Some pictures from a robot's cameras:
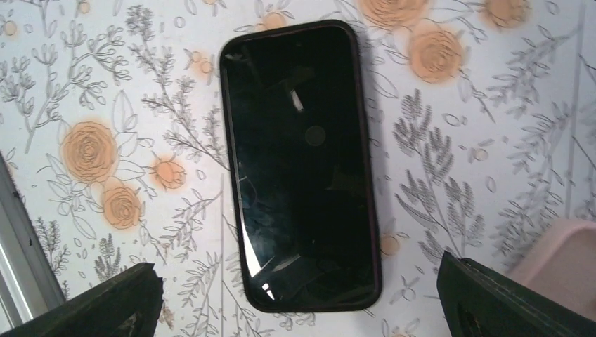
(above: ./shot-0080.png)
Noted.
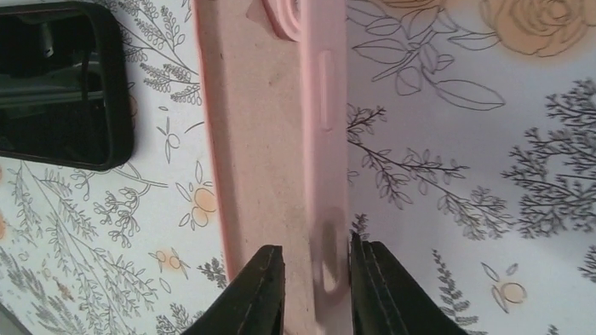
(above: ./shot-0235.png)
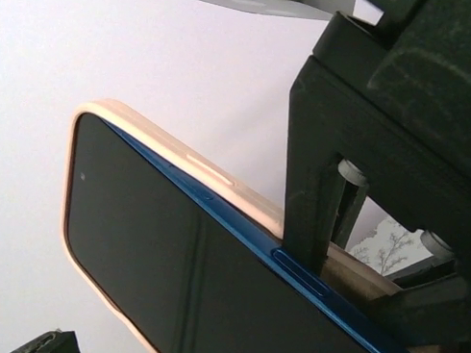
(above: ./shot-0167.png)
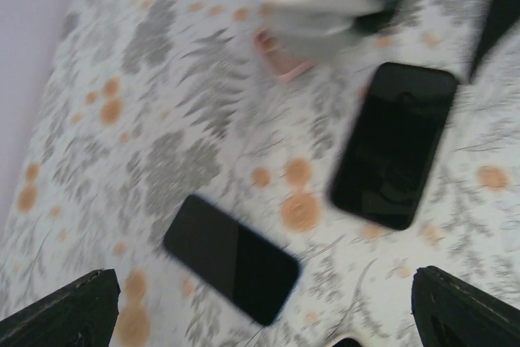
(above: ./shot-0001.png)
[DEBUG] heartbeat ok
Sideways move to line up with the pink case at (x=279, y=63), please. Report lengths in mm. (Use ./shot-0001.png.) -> 18 millimeters right
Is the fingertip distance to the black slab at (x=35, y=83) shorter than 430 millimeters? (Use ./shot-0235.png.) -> Yes
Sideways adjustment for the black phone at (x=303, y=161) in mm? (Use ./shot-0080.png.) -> 2 millimeters left
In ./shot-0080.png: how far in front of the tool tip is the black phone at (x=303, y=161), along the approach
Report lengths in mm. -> 78 millimeters
